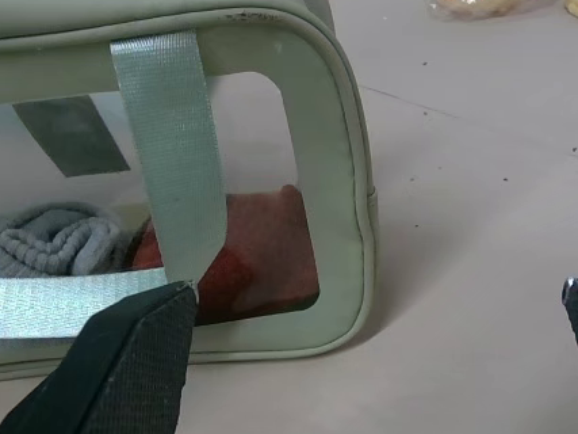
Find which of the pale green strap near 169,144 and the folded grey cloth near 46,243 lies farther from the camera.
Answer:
folded grey cloth
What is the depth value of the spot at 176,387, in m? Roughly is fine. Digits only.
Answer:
0.09
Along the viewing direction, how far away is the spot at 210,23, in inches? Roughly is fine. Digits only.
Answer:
6
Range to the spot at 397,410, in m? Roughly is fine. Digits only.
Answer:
0.20
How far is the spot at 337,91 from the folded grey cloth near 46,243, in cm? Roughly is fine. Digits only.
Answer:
16
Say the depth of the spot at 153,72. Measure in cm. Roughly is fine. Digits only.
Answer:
16
